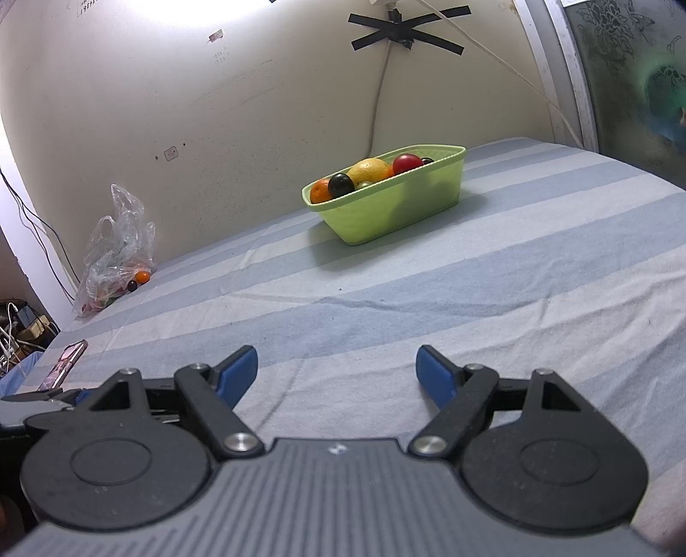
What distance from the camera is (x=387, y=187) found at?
27.0 cm

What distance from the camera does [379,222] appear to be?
29.4 cm

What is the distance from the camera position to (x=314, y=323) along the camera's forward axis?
22.6cm

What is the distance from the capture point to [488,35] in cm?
40.3

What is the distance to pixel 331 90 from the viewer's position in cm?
49.1

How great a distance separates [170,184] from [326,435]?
2.065 feet

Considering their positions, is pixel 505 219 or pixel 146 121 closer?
pixel 505 219

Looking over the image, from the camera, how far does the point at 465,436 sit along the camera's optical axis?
0.199 feet

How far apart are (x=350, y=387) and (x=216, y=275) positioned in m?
0.30

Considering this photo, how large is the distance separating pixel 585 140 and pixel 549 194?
1.190ft

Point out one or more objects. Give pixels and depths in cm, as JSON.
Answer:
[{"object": "yellow fruit", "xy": [370, 169], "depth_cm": 32.2}]

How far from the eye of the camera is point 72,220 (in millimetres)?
648

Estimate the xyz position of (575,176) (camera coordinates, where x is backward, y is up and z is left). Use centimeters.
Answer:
(-25.4, 10.5, -25.2)

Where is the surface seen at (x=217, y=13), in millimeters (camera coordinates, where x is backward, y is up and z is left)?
(-415, 493, 222)

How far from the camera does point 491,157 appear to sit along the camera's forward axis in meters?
0.42

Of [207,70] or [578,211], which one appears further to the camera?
[207,70]

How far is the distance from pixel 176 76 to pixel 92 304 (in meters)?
0.50

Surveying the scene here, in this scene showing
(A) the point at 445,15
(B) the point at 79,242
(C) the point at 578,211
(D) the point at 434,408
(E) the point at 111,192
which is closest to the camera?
(D) the point at 434,408
